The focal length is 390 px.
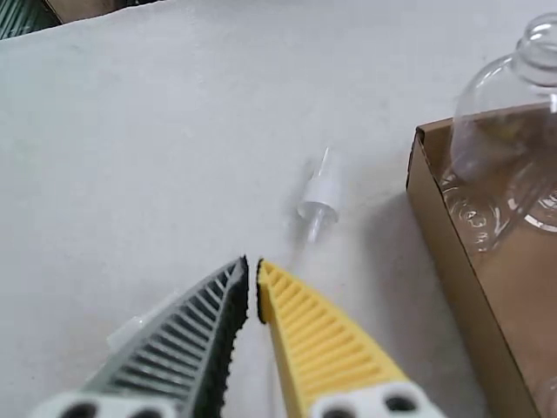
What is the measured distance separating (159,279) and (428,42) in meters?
0.254

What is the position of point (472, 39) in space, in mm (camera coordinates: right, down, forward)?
(141, -125, 289)

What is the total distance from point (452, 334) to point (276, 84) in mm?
205

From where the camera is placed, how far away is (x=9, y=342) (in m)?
0.214

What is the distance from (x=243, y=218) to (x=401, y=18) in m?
0.211

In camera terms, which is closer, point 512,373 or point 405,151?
point 512,373

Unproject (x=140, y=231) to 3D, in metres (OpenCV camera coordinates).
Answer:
(-0.085, 0.012, 0.241)

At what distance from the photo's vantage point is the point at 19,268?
23.8cm

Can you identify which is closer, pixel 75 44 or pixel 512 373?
pixel 512 373

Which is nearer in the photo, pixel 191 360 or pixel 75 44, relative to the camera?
pixel 191 360

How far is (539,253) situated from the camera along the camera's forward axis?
19.6cm

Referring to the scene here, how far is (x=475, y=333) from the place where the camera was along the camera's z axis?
0.163 metres

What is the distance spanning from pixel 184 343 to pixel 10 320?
0.184 m

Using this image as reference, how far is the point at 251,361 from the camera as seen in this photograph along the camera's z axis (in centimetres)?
19.1

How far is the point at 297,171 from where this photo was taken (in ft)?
0.815

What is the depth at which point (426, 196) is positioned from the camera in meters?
0.190

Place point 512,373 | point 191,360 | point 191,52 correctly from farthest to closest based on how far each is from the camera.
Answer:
point 191,52, point 512,373, point 191,360

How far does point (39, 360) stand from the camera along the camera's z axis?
0.206 m

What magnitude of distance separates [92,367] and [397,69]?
26.9 centimetres

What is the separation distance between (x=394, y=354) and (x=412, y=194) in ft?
0.274

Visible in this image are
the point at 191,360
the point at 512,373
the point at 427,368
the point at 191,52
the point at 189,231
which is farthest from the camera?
the point at 191,52

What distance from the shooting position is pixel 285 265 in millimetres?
216

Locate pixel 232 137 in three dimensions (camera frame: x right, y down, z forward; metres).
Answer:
(-0.032, -0.051, 0.271)
